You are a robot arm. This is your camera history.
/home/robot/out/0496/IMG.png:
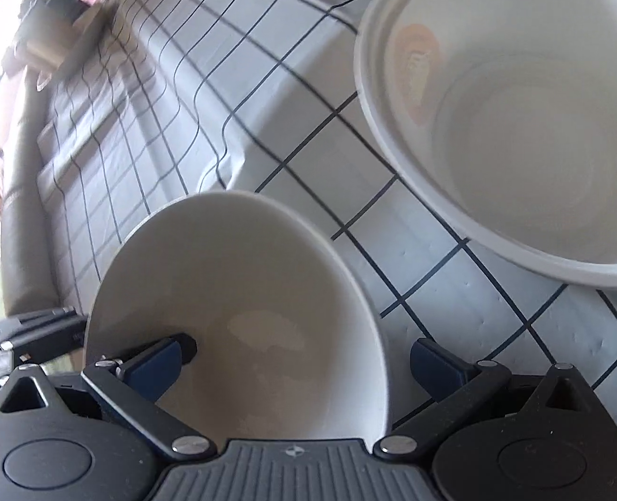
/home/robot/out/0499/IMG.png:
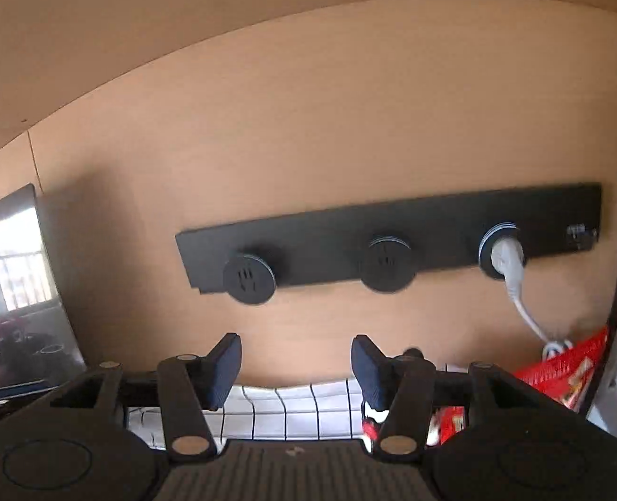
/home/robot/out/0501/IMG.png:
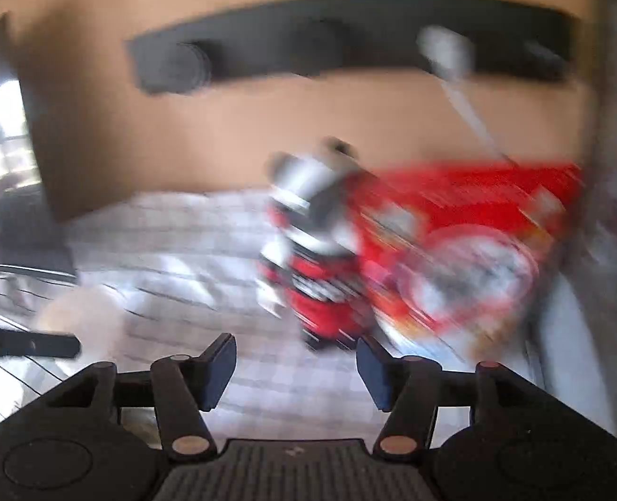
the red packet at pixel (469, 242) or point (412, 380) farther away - The red packet at pixel (469, 242).
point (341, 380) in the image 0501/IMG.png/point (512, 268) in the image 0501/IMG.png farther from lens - Point (341, 380) in the image 0501/IMG.png.
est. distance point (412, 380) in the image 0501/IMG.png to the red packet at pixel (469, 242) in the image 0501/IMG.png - 26 cm.
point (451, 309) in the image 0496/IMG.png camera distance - 16 cm.
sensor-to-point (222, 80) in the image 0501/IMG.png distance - 36 cm.
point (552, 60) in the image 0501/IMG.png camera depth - 27 cm.
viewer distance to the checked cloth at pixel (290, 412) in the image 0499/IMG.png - 45 cm.
